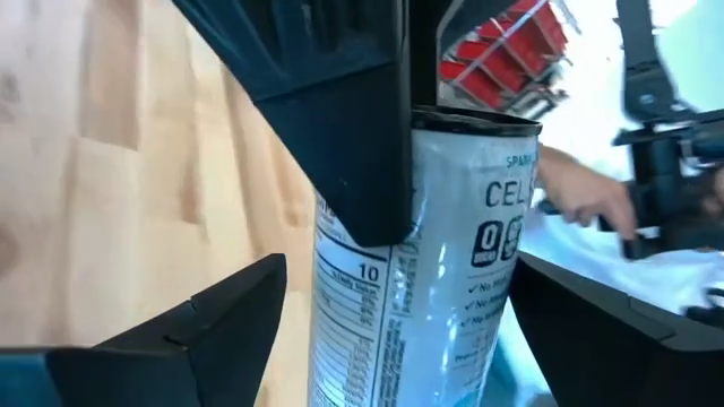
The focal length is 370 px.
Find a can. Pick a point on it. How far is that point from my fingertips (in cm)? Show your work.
Where the fingertips would meet: pixel (398, 270), depth ~ 11.0 cm
Can: pixel (411, 297), depth ~ 7.9 cm
Forward = object depth - fingertip depth = 7.9 - 11.0 = -3.1 cm
Right of the fingertips ~ 0.0 cm
Down from the fingertips ~ 0.1 cm
Distance = sqrt(forward**2 + right**2 + down**2) = sqrt((-3.1)**2 + 0.0**2 + 0.1**2) = 3.1 cm
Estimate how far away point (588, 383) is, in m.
0.07
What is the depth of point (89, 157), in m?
0.25
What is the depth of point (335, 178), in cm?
7.0
